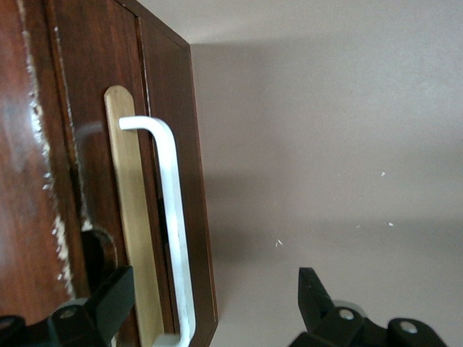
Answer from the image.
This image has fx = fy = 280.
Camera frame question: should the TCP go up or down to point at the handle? Up in the wrist-cam view.
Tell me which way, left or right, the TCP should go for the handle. Left!
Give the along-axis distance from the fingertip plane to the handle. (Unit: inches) 0.5 inches ahead.
